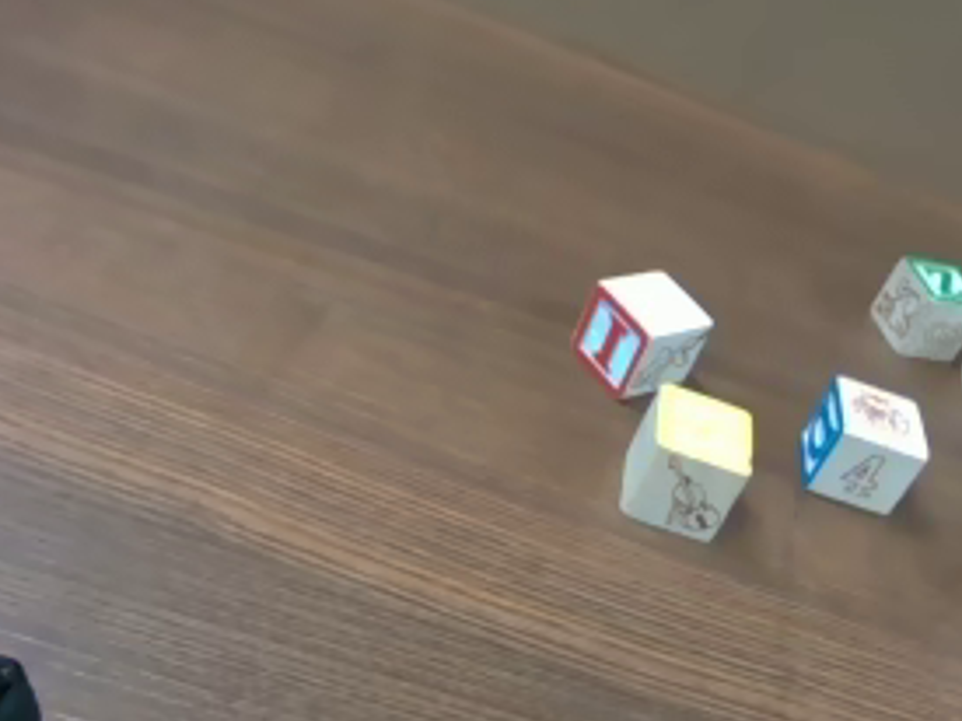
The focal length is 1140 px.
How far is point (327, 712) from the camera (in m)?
0.253
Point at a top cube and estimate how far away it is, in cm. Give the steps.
Location: (641, 334)
Edges: (595, 289), (684, 378)
Span in the image = sqrt((684 - 595)^2 + (378 - 289)^2) = 126 px
True span: about 4.3 cm
Distance from the camera = focal length * true span / span in the image = 1140 * 4.3 / 126 = 38.9 cm
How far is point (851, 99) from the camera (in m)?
0.599
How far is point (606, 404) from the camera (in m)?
0.376
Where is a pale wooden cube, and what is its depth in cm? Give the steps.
Location: (687, 467)
Edges: (664, 530), (712, 399)
Span in the image = sqrt((712 - 664)^2 + (530 - 399)^2) = 140 px
True span: about 4.1 cm
Distance from the camera = focal length * true span / span in the image = 1140 * 4.1 / 140 = 33.4 cm
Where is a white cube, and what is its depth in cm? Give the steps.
Location: (865, 453)
Edges: (809, 427), (921, 465)
Span in the image = sqrt((921 - 809)^2 + (465 - 427)^2) = 118 px
True span: about 3.8 cm
Distance from the camera = focal length * true span / span in the image = 1140 * 3.8 / 118 = 36.7 cm
